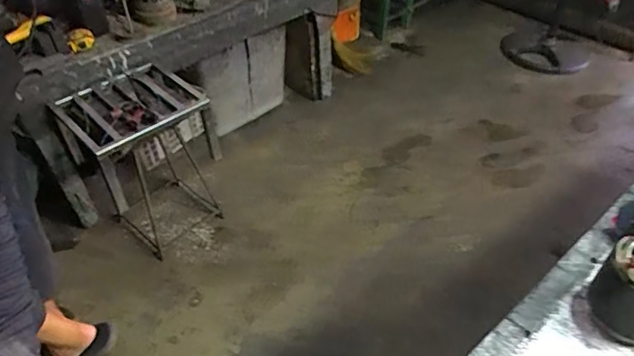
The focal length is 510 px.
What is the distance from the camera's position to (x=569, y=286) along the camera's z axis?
521 mm

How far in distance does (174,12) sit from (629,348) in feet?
5.10

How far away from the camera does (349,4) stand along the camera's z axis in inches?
96.31

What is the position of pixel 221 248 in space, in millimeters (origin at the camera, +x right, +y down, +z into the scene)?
(-324, 241, 1736)

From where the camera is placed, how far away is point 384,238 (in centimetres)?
178.6

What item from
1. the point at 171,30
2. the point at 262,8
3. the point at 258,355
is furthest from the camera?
the point at 262,8

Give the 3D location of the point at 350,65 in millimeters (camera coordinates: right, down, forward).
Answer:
(173, -577, 2612)

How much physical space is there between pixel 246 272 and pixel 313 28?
3.423 ft

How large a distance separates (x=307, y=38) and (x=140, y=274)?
1.13 m

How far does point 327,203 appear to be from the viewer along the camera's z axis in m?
1.96

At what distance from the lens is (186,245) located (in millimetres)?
1745

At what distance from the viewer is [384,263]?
66.62 inches

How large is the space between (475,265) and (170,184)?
3.747ft

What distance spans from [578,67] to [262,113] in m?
1.60

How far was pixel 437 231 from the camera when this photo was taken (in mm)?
1847

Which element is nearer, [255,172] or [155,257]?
[155,257]

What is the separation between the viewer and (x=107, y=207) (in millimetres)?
1808

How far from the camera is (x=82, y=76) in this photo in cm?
145.7

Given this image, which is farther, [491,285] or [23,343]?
[491,285]

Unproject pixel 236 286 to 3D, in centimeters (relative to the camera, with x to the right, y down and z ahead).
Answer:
(-25.2, 34.0, 159.3)

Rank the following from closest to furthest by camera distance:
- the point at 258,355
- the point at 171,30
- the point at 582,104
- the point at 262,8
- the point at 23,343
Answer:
the point at 23,343
the point at 258,355
the point at 171,30
the point at 262,8
the point at 582,104

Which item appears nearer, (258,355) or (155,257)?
(258,355)

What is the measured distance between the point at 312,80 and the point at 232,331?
4.109 feet
